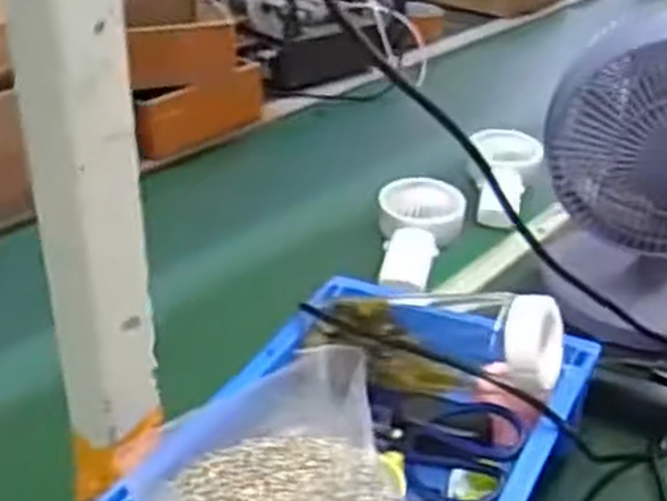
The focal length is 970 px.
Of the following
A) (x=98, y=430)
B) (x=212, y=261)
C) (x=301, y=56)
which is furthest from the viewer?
(x=301, y=56)

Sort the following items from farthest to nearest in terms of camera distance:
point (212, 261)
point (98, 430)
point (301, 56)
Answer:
1. point (301, 56)
2. point (212, 261)
3. point (98, 430)

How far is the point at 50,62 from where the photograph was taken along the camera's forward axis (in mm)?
463

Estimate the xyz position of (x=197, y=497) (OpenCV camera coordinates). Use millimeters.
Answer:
(-72, 132, 514)

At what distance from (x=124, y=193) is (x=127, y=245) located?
0.031 meters

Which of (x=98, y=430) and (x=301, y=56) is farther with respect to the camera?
(x=301, y=56)

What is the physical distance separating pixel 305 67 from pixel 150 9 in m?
0.208

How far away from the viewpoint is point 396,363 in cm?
68.3

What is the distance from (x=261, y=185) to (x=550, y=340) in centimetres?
55.5

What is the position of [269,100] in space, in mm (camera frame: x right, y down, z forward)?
(-80, -190, 1292)

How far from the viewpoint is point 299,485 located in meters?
0.505

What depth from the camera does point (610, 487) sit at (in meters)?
0.664

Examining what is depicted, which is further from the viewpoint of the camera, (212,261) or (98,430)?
(212,261)

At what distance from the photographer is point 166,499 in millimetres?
519

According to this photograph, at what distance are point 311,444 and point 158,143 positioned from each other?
659 millimetres

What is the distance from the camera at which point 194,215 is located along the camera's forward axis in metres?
1.056

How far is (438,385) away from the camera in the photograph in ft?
2.190

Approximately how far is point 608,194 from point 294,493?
1.393 feet

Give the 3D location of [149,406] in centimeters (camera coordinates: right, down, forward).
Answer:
(-10.8, 9.3, 58.0)

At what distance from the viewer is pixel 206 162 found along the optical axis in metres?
1.153

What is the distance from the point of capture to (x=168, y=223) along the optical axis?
104.1 cm

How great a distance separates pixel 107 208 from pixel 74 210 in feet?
0.057
